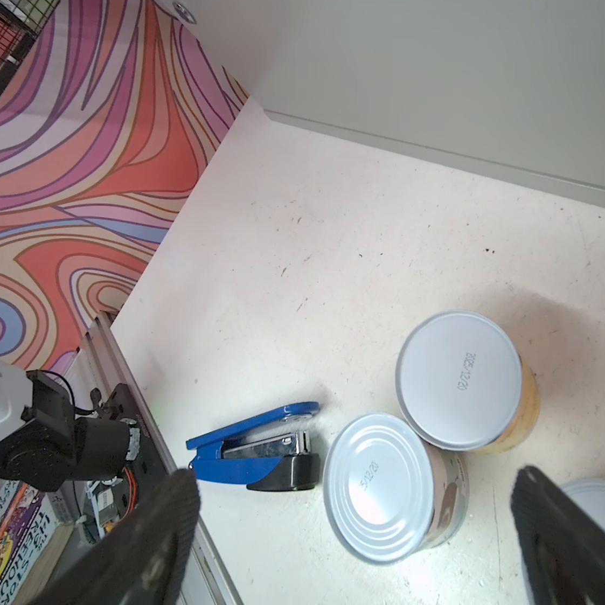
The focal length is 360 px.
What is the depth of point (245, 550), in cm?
31.5
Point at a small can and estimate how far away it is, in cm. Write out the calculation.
Position in the image: (395, 485)
Opposite edges: (353, 554), (423, 441)
Apparent size = sqrt((423 - 353)^2 + (554 - 441)^2) = 133 px
Physical size ≈ 7.1 cm
Distance = focal length * physical size / apparent size = 360 * 7.1 / 133 = 19.2 cm
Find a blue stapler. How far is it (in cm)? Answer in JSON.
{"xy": [248, 455], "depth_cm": 32.4}
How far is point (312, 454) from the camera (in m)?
0.295
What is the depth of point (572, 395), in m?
0.227
